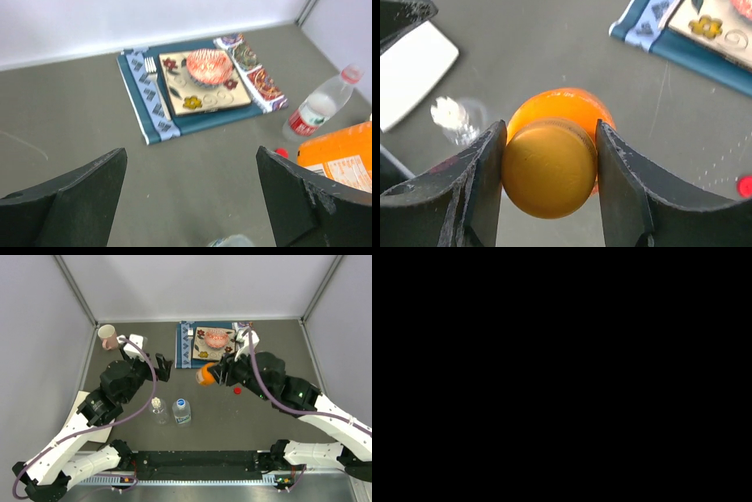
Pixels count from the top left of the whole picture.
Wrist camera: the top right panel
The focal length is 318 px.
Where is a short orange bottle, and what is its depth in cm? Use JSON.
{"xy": [562, 108], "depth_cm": 15.7}
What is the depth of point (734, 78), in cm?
46.4
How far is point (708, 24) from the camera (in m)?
0.50
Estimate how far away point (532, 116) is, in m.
0.16
